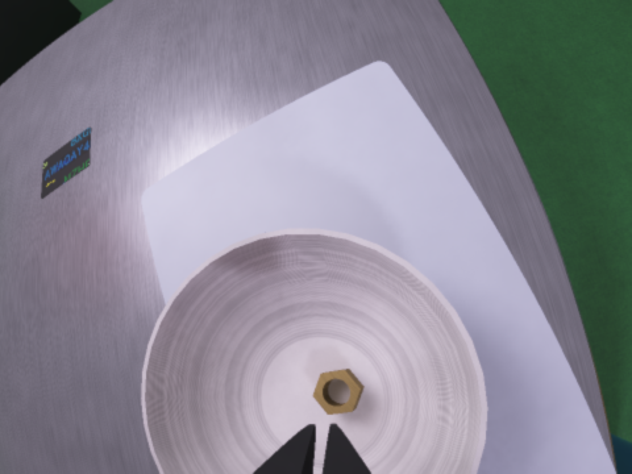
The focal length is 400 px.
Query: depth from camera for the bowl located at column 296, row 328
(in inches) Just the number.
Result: 9.8
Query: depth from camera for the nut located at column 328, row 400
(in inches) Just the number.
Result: 8.8
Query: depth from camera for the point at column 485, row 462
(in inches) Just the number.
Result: 7.8
